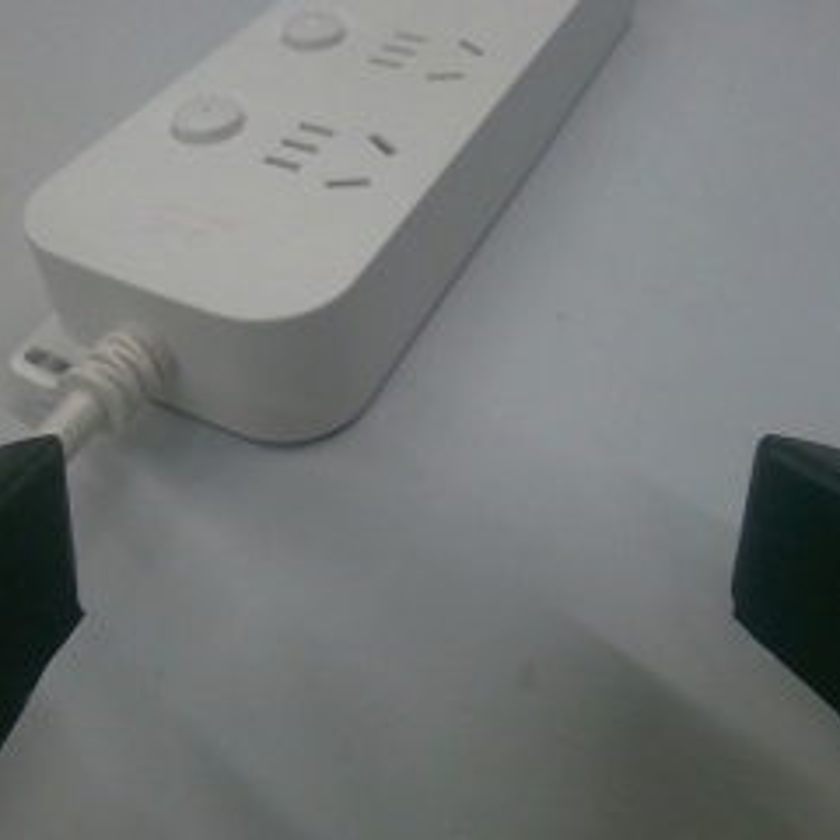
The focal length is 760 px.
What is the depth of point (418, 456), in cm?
13.9
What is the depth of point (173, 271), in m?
0.125
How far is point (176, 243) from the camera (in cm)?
13.0
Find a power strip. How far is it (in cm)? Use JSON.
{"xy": [260, 232], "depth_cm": 13.0}
